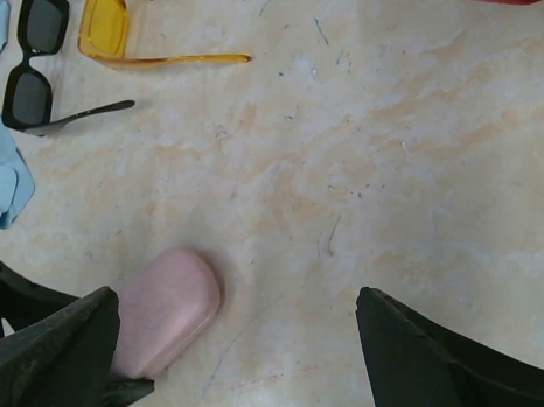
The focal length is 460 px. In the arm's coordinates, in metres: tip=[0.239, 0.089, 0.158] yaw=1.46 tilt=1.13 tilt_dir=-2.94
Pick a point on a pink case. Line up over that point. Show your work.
Pink case: at (171, 300)
Going straight down, the gripper lands at: (376, 303)
Offset right in the picture ≈ -0.132 m
Offset up in the picture ≈ 0.001 m
Picture right, in the arm's axes = (cos(yaw), sin(yaw)) = (cos(1.46), sin(1.46)) = (0.111, 0.994)
Picture up, in the arm's axes = (-sin(yaw), cos(yaw)) = (-0.994, 0.111)
Move = offset right × picture right + offset up × picture up = -0.132 × (0.111, 0.994) + 0.001 × (-0.994, 0.111) = (-0.016, -0.131) m
Target = tip + move = (0.239, 0.089) + (-0.016, -0.131) = (0.223, -0.042) m
Distance to move = √((-0.016)² + (-0.131)²) = 0.132 m
Lined up to begin with (within 0.02 m)? 0.132 ≥ 0.02, so no
